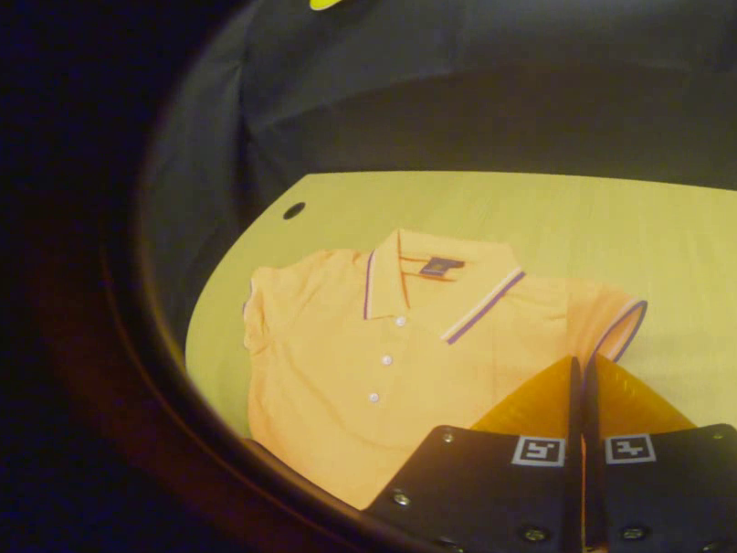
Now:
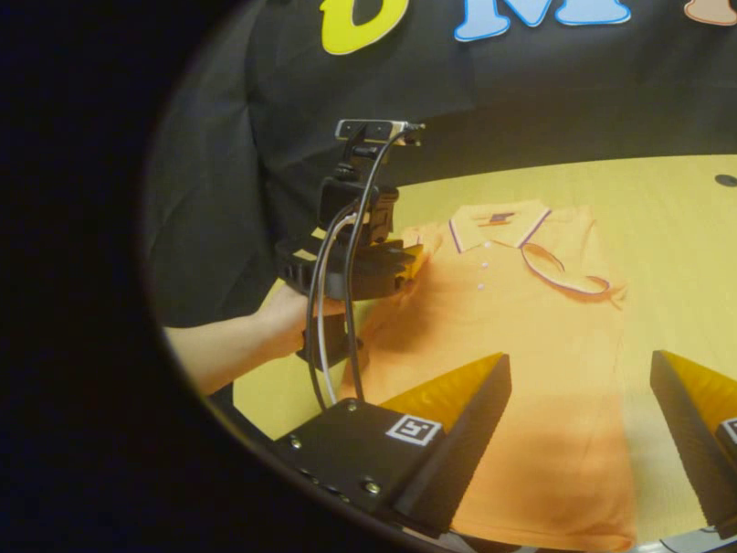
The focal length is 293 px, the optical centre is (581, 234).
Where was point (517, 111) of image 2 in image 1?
[516, 85]
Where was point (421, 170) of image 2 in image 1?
[385, 157]
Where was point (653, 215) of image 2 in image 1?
[701, 314]
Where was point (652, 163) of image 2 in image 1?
[713, 198]
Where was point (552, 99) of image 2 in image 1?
[575, 72]
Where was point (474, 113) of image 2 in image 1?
[454, 84]
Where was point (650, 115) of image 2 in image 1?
[726, 123]
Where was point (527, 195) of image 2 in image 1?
[499, 228]
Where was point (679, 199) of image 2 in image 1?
out of view
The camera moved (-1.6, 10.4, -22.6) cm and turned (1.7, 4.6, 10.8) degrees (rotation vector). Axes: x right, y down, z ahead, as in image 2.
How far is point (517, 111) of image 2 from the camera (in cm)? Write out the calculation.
Same point in image 1: (516, 85)
Lens distortion: too large to triangulate
Depth ≈ 55.7 cm
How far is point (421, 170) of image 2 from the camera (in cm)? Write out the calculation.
Same point in image 1: (385, 157)
Lens distortion: too large to triangulate
Depth ≈ 62.2 cm
